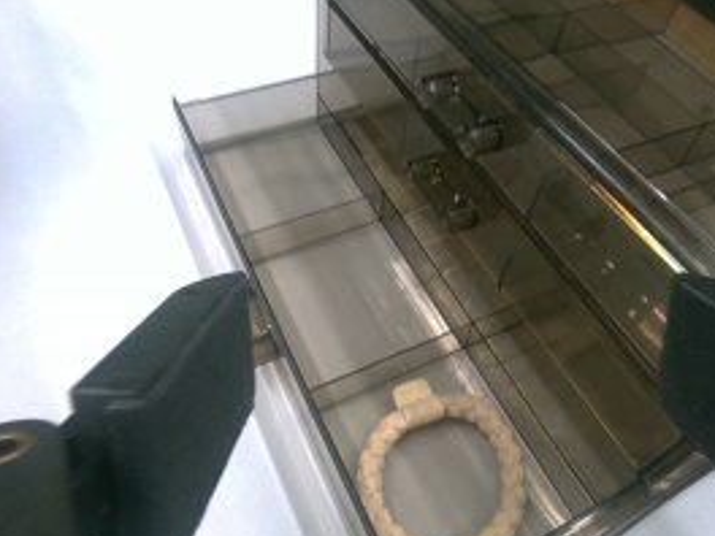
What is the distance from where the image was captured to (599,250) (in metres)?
0.150

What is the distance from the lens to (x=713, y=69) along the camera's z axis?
231 mm

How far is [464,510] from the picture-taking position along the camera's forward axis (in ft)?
0.614

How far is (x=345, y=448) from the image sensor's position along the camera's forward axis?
0.200 m

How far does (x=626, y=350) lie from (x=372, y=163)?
16.5 cm

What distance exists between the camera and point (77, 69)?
323mm

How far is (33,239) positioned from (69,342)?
0.055 meters

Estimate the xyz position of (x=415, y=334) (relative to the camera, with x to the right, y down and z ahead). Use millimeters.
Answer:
(23, 26, 229)

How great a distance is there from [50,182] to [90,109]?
54 mm

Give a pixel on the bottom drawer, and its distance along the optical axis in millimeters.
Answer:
[337,299], 237 millimeters

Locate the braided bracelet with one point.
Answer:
(442, 480)

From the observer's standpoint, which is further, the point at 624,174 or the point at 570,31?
the point at 570,31

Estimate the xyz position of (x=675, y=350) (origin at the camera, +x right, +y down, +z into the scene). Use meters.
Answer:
(0.050, 0.013, 0.089)

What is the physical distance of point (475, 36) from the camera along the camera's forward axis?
0.587 ft

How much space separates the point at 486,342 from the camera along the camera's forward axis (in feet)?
0.730

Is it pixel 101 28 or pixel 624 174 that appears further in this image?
pixel 101 28

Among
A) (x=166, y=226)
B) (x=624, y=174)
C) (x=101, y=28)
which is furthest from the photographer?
(x=101, y=28)

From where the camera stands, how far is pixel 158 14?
0.364 meters

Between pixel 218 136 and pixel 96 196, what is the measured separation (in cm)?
6.1
